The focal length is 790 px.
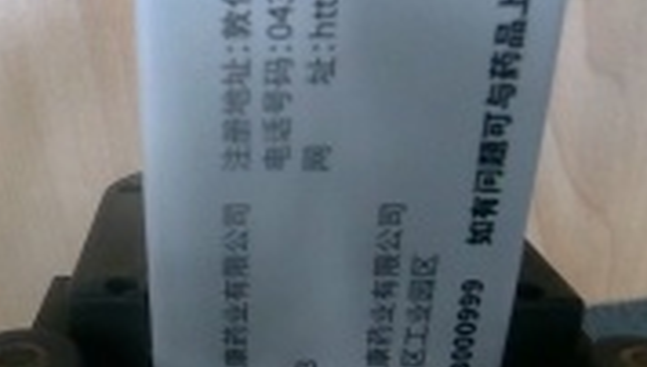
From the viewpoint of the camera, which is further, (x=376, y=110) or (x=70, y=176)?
(x=70, y=176)

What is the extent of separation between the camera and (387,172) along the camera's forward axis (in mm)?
65

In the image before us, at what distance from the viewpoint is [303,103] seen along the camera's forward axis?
0.202ft

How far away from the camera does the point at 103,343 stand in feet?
0.25

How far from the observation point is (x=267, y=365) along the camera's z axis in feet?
0.24

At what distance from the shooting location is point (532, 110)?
6.4cm

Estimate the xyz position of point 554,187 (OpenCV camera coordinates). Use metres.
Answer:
(0.082, 0.001, 0.300)

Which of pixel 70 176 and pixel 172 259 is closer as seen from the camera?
pixel 172 259

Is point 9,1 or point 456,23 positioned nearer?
point 456,23

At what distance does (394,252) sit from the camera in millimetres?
68

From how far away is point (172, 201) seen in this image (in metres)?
0.06

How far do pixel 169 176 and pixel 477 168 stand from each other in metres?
0.03

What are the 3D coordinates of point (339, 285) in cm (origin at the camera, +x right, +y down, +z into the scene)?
(0.1, 0.9, 6.9)

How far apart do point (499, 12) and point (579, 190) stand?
0.26 m

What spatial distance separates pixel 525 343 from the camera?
0.08 m

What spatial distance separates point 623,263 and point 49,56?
226 mm

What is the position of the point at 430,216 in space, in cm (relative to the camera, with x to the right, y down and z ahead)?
(0.9, 0.3, 6.7)

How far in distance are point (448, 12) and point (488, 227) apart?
19 millimetres

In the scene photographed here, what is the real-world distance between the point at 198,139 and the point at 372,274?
19 mm

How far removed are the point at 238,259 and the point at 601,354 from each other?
3.6cm

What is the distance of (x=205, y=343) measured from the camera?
71mm
